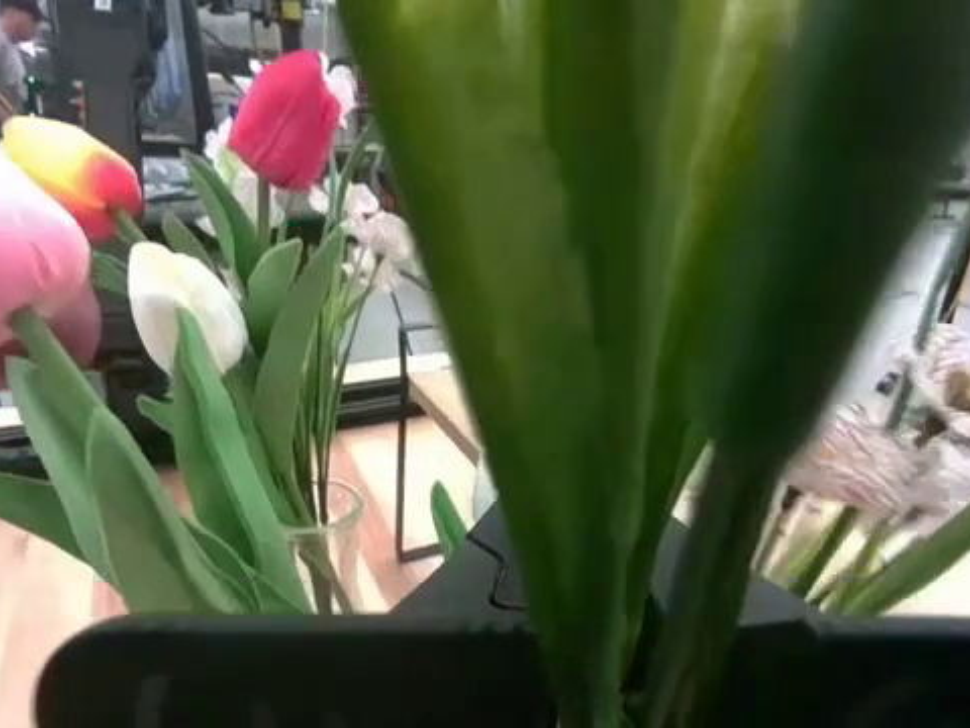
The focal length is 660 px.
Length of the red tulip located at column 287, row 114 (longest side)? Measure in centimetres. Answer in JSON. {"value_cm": 4.6}
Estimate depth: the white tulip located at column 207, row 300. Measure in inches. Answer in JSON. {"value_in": 8.2}
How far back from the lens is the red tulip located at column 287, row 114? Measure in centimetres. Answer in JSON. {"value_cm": 22.2}
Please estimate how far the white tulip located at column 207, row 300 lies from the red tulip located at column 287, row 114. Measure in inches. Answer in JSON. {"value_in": 2.7}
